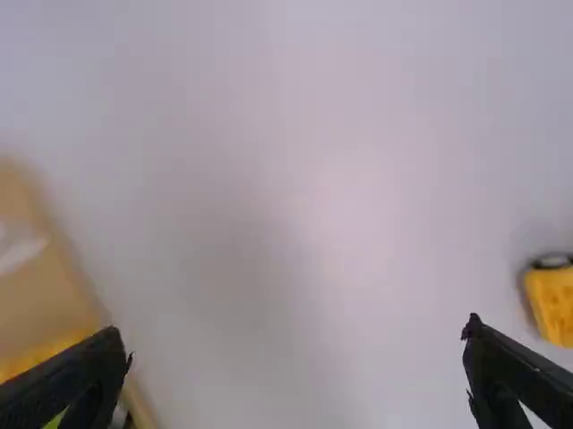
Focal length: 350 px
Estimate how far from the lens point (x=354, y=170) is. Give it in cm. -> 24.1
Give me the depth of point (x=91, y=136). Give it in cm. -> 23.4
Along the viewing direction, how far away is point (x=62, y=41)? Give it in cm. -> 23.4
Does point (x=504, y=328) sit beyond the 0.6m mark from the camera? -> no
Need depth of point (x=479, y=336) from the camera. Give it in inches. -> 3.5
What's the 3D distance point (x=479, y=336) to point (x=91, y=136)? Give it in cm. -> 25.0
